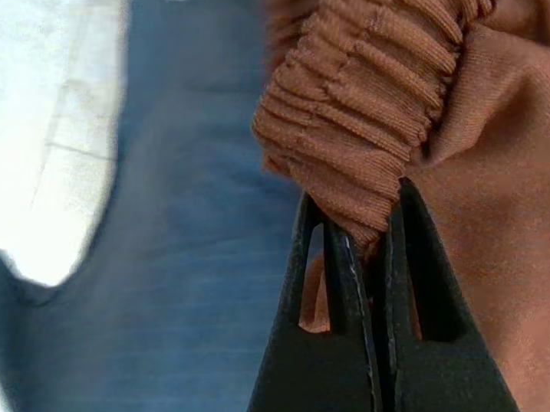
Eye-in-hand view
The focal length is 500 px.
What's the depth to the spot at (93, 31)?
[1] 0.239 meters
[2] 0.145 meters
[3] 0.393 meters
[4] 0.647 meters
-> 4
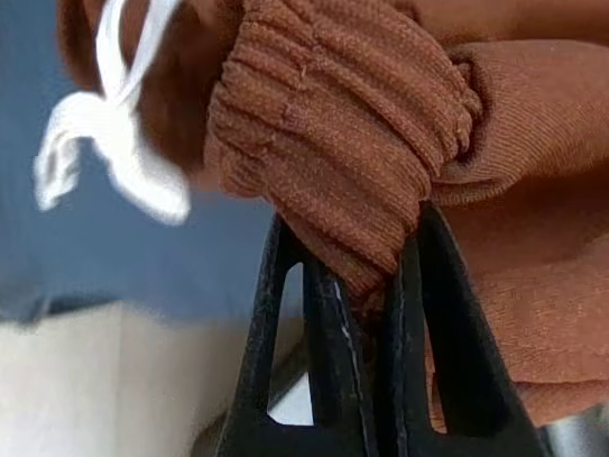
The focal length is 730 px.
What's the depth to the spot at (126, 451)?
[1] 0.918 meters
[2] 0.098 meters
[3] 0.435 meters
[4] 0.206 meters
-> 1
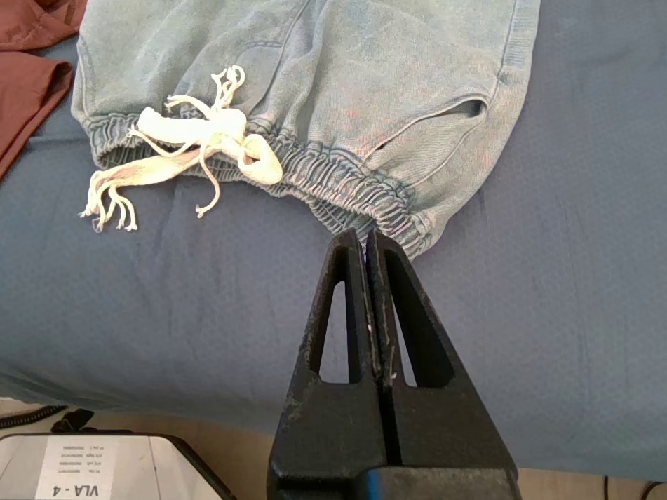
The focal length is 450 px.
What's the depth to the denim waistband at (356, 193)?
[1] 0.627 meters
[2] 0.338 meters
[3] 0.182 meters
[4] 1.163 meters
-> 2
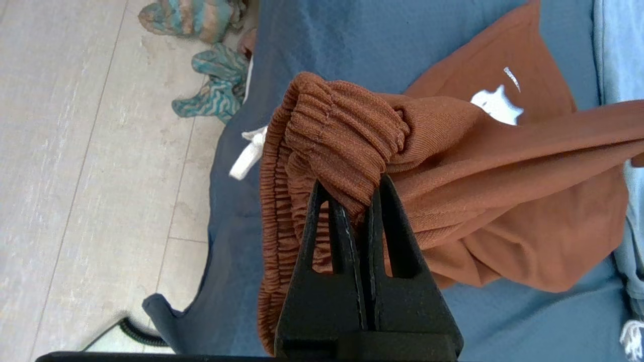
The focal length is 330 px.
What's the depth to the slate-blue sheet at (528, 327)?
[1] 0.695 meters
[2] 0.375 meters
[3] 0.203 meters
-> 2
